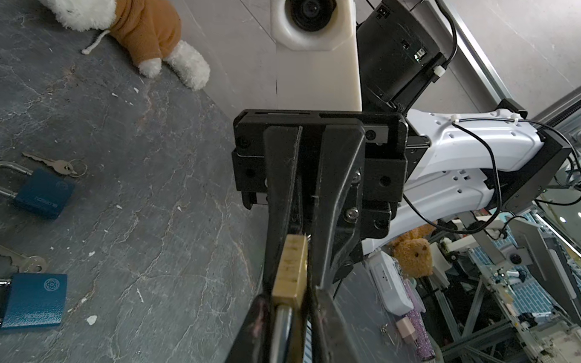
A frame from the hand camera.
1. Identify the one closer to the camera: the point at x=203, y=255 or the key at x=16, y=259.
key at x=16, y=259
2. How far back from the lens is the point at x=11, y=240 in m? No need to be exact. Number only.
0.24
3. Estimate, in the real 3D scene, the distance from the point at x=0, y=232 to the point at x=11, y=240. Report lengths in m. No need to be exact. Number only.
0.01
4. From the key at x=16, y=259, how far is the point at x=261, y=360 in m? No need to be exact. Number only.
0.27
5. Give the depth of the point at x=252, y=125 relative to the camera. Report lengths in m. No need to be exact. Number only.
0.15
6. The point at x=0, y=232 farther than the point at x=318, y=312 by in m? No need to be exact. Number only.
0.15
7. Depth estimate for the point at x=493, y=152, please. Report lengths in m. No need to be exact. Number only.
0.32
